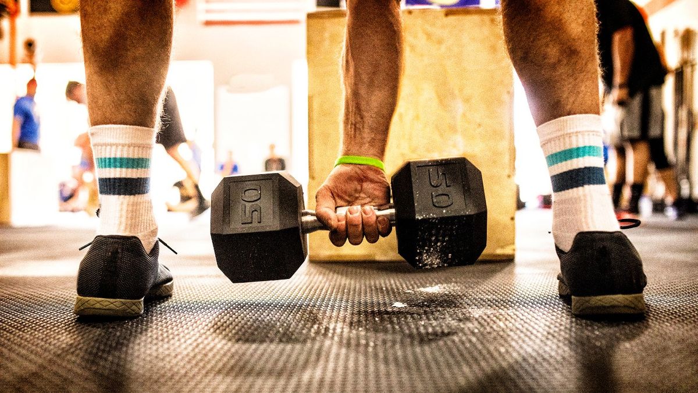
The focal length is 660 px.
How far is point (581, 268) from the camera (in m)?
0.804
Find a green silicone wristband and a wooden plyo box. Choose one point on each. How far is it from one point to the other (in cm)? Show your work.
Green silicone wristband: pixel (360, 160), depth ≈ 100.4 cm
Wooden plyo box: pixel (424, 114), depth ≈ 140.6 cm
Difference across the image ≈ 18.6 cm
Depth difference = 140.6 − 100.4 = 40.2 cm
Straight-line distance = √(difference across the image² + depth difference²) = √(18.6² + 40.2²) = 44.3 cm
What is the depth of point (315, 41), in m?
1.426
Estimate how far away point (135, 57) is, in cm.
87.1
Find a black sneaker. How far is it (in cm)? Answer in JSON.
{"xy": [119, 278], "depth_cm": 82.8}
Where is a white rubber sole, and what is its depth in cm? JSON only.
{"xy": [118, 303], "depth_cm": 82.9}
